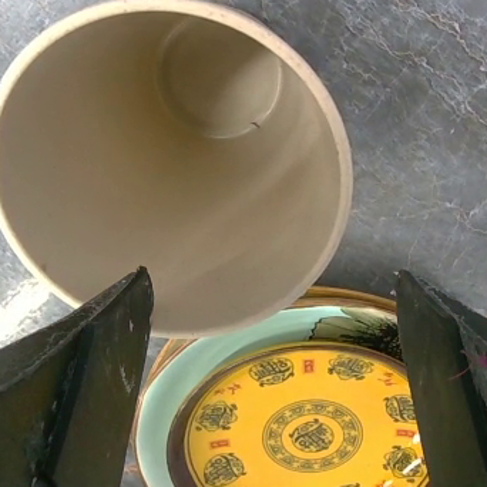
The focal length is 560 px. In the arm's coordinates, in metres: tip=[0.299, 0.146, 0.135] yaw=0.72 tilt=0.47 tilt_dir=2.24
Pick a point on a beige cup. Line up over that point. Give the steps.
Beige cup: pixel (161, 137)
Going straight down, the gripper lands at: (273, 286)
Error right in the image ≈ -0.044 m
Error up in the image ≈ 0.017 m
Image right, in the arm's axes = (cos(yaw), sin(yaw)) = (cos(0.72), sin(0.72)) = (0.752, 0.659)
Image up, in the arm's axes = (-sin(yaw), cos(yaw)) = (-0.659, 0.752)
Move = error right · image right + error up · image up = -0.044 · (0.752, 0.659) + 0.017 · (-0.659, 0.752) = (-0.044, -0.016) m
Goal = tip + move = (0.299, 0.146) + (-0.044, -0.016) = (0.255, 0.130) m
Length of the move = √((-0.044)² + (-0.016)²) = 0.047 m
Lined up before moving (within 0.02 m)? 0.047 ≥ 0.02, so no
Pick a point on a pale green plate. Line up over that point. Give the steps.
Pale green plate: pixel (190, 368)
Going straight down, the gripper lands at: (273, 286)
Error right in the image ≈ -0.042 m
Error up in the image ≈ -0.102 m
Image right, in the arm's axes = (cos(yaw), sin(yaw)) = (cos(0.72), sin(0.72)) = (0.752, 0.659)
Image up, in the arm's axes = (-sin(yaw), cos(yaw)) = (-0.659, 0.752)
Move = error right · image right + error up · image up = -0.042 · (0.752, 0.659) + (-0.102) · (-0.659, 0.752) = (0.036, -0.104) m
Goal = tip + move = (0.299, 0.146) + (0.036, -0.104) = (0.335, 0.042) m
Length of the move = √(0.036² + (-0.104)²) = 0.110 m
Lined up before moving (within 0.02 m)? 0.110 ≥ 0.02, so no
